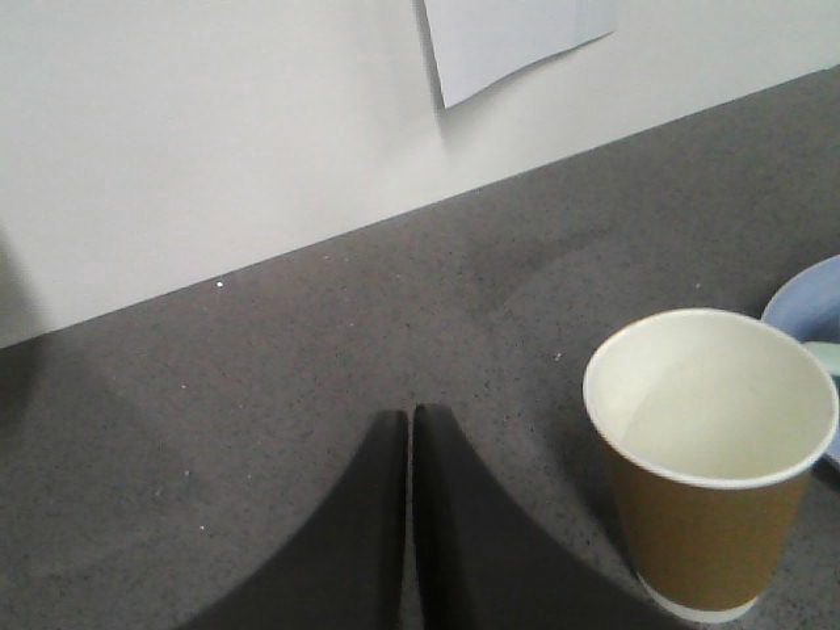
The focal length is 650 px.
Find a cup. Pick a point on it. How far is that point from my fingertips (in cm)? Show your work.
Where the fingertips would meet: pixel (407, 443), depth ≈ 12.0 cm
Cup: pixel (710, 452), depth ≈ 29.7 cm
Ahead = object depth − fingertip depth = 29.7 − 12.0 = 17.7 cm
Right of the fingertips ≈ 13.8 cm
Down from the fingertips ≈ 4.8 cm
Total distance = √(ahead² + right² + down²) = √(17.7² + 13.8² + 4.8²) = 23.0 cm
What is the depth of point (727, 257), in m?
0.48
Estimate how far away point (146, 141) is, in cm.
56.4
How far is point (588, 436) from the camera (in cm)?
38.7
